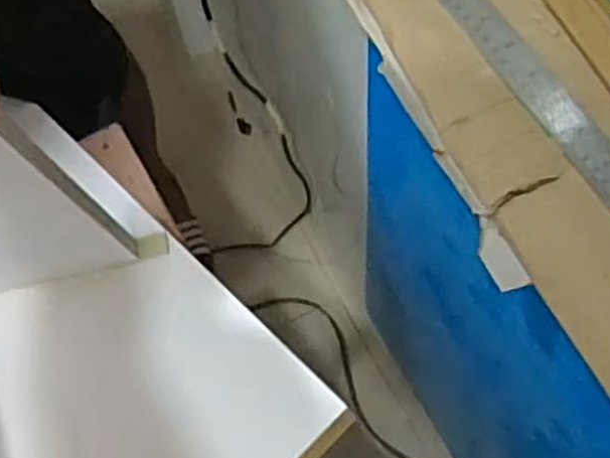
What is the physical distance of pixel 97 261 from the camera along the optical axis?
77.4cm

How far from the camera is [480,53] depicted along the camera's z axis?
0.50m

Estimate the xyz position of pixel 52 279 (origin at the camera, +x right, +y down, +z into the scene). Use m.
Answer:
(-0.240, 0.049, 0.764)

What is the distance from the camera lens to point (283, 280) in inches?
52.72

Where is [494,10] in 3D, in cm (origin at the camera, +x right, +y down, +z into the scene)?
(12.4, -14.2, 51.6)

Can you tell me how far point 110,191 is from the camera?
30.58 inches

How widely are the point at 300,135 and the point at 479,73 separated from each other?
654 mm

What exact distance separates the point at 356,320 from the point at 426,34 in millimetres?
815

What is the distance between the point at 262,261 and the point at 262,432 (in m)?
0.66

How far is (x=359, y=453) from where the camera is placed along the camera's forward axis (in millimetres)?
1227

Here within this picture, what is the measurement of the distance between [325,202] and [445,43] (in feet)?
2.38

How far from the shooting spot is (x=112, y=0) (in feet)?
5.49

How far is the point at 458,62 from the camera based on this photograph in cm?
50.2

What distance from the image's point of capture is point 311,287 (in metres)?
1.31

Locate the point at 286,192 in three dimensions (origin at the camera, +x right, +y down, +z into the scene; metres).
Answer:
(-0.028, -0.057, 1.272)

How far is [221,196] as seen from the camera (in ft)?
4.49
